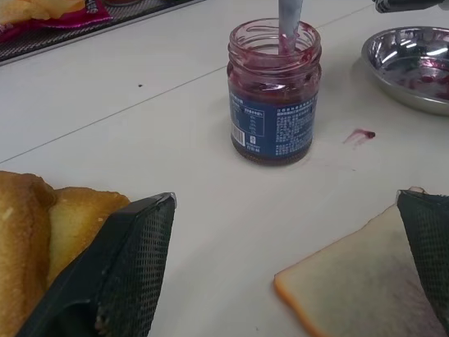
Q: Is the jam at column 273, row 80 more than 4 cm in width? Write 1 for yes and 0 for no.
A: 1
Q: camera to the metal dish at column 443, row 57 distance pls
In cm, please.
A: 30.7 cm
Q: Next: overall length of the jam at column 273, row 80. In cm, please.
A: 8.9 cm
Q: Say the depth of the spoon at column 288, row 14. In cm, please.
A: 18.1 cm
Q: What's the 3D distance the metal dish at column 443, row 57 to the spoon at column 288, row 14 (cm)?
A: 20.5 cm
